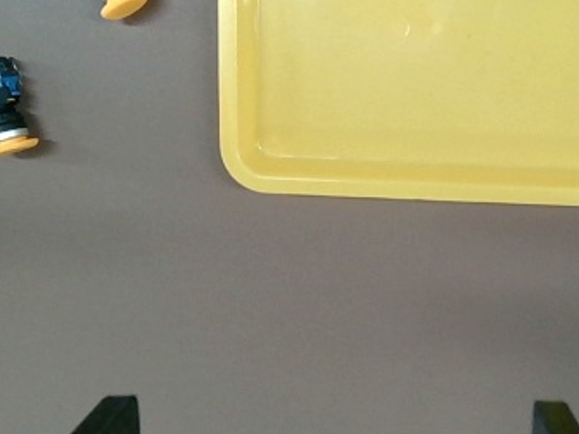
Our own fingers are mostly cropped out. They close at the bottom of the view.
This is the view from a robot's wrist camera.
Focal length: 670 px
Robot, is the yellow tray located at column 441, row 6 under 20 centimetres from your finger tips? Reply YES or NO.

NO

